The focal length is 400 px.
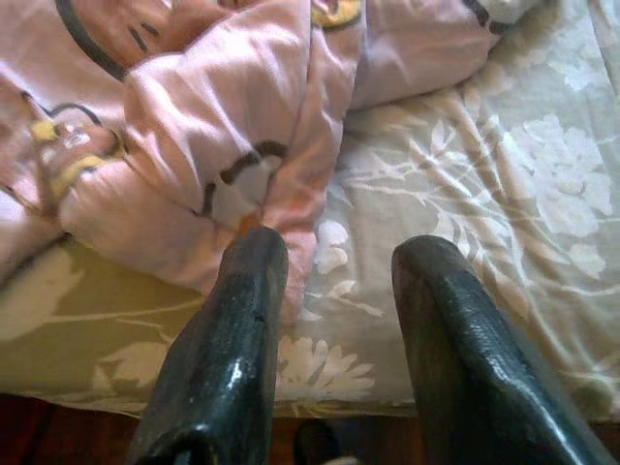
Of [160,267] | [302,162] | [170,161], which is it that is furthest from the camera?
[302,162]

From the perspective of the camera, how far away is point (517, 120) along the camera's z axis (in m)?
0.35

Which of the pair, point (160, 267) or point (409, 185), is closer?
point (160, 267)

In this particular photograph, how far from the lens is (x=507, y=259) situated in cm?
29.7

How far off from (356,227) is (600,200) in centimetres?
21.0

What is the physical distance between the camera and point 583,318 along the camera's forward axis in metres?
0.29

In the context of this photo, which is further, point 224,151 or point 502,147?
point 502,147

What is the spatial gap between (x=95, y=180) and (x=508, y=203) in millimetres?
293

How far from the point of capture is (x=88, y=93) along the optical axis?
10.57 inches

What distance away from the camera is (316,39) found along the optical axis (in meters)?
0.24

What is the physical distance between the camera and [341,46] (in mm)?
246

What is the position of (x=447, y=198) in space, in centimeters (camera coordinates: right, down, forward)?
(11.0, -2.7, 31.2)

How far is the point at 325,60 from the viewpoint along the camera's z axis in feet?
0.79

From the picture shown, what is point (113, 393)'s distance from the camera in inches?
11.46

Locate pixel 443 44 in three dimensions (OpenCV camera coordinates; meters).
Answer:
(0.111, -0.157, 0.324)

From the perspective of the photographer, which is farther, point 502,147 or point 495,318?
point 502,147

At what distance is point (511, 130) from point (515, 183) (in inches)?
2.13

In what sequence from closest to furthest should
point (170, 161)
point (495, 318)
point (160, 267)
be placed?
point (495, 318) → point (170, 161) → point (160, 267)

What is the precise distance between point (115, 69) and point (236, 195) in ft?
0.45

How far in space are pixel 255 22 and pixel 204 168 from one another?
99 mm

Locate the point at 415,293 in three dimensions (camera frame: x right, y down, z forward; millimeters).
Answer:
(23, 13, 86)

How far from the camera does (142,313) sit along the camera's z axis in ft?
0.88

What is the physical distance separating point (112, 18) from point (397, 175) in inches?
9.36
